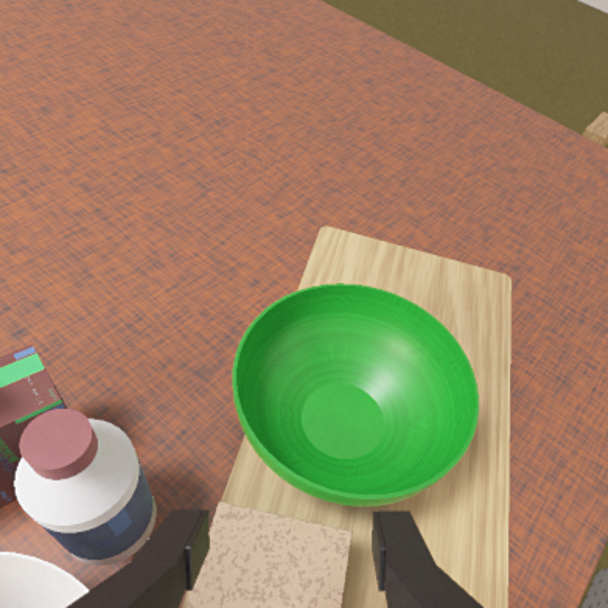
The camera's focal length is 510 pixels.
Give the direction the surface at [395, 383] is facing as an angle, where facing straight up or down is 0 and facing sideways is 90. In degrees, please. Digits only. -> 34
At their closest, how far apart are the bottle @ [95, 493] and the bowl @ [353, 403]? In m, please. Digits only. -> 0.062
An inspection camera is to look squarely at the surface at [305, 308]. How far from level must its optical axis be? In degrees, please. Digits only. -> 15
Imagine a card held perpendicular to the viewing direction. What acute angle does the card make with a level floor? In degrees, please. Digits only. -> 40
